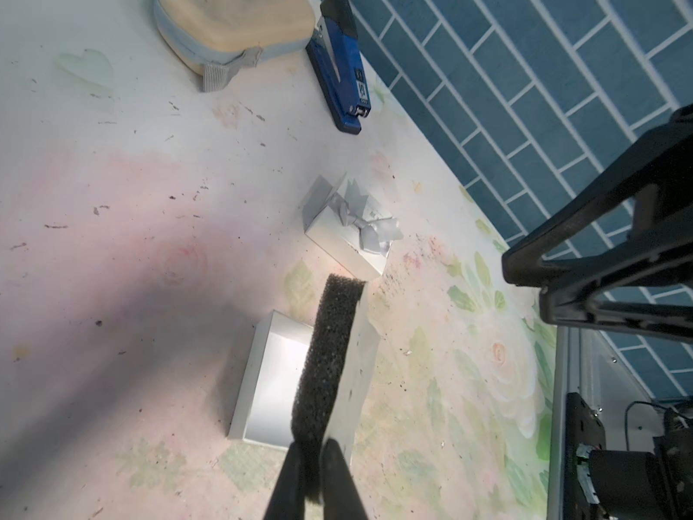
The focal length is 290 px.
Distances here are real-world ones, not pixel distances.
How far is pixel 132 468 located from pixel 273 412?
78mm

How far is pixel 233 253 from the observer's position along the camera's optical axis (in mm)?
209

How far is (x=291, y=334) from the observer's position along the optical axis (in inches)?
8.11

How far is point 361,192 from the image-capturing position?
0.960ft

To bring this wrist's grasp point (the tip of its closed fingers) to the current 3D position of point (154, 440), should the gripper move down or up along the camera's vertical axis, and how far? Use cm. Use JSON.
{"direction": "down", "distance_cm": 3.4}

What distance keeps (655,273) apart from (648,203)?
0.026 m

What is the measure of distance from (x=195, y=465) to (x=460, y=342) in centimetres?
28.2

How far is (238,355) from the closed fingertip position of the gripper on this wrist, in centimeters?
11.0

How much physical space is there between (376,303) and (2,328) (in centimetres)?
25.0

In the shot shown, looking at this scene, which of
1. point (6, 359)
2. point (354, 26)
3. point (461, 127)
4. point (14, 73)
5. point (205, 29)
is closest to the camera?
point (6, 359)

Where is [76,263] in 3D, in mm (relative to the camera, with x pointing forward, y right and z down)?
(149, -153, 1)

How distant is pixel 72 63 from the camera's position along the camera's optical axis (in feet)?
0.627

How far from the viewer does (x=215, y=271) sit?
19.5cm

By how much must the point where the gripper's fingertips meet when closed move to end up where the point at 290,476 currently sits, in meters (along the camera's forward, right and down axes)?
(-0.019, -0.004, -0.003)

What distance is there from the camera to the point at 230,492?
15.1 centimetres

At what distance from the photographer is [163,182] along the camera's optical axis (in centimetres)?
19.7

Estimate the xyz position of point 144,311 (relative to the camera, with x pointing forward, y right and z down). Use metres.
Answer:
(0.159, -0.121, 0.029)

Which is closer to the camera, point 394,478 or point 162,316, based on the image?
point 162,316

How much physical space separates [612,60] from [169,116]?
521 mm

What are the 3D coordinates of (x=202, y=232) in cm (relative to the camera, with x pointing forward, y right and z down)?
(20.1, -10.4, -1.8)

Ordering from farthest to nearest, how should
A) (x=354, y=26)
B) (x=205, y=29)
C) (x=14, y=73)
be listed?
(x=354, y=26) > (x=205, y=29) > (x=14, y=73)

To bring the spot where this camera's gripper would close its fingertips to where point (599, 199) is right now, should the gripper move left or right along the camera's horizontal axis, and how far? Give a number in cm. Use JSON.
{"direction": "right", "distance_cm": 12.1}

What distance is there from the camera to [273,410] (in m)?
0.178

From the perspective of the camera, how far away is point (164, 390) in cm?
15.1

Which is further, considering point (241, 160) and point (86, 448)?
point (241, 160)

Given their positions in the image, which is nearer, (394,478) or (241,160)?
(394,478)

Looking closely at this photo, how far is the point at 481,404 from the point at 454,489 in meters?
0.092
